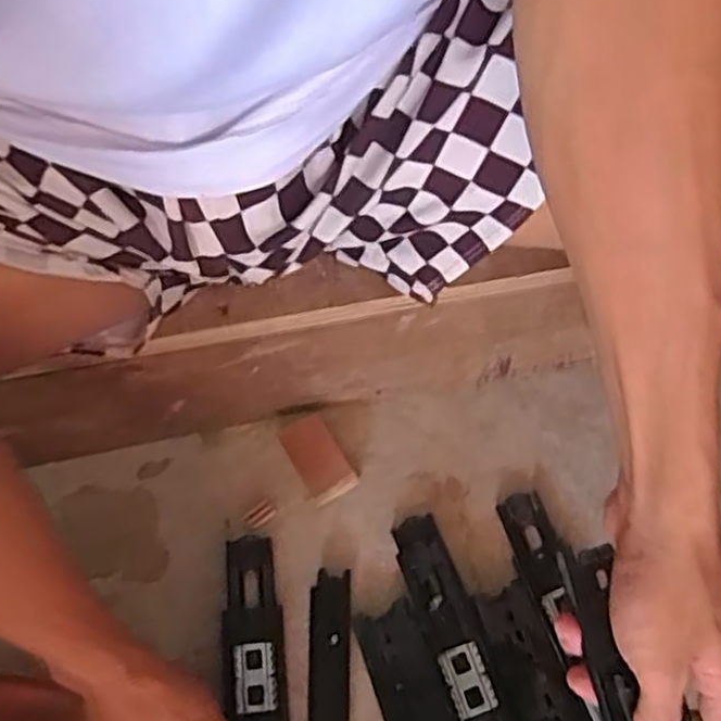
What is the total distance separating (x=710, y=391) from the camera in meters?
0.33

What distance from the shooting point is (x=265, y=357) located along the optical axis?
0.56 meters

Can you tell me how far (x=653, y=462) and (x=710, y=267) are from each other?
3.42 inches

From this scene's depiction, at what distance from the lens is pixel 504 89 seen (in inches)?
14.71

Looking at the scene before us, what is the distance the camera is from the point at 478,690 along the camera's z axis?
0.54 metres

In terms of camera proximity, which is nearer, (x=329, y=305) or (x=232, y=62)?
(x=232, y=62)

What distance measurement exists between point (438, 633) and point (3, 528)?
31.9cm

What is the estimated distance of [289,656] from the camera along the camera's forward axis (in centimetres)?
57.8

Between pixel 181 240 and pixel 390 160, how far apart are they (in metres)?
0.11

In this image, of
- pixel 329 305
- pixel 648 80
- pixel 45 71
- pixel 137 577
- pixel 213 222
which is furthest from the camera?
pixel 137 577

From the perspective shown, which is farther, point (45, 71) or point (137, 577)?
point (137, 577)

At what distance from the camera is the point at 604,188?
0.31 metres

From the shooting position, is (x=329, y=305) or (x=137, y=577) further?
(x=137, y=577)

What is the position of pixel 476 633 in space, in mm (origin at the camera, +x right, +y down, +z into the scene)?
(86, 201, 557)

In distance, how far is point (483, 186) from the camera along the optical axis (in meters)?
0.40

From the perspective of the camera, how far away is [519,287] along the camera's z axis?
1.736ft

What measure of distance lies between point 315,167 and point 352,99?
3.9 centimetres

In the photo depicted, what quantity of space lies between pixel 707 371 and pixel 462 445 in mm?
326

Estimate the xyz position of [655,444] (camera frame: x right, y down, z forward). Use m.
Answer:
(0.131, 0.038, 0.338)

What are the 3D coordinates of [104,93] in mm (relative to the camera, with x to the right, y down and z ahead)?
(-92, -96, 319)

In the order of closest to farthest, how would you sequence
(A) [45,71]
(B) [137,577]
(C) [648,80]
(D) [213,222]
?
(C) [648,80], (A) [45,71], (D) [213,222], (B) [137,577]

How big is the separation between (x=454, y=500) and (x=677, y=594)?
29.0 cm

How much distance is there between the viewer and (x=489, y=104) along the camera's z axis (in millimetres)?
379
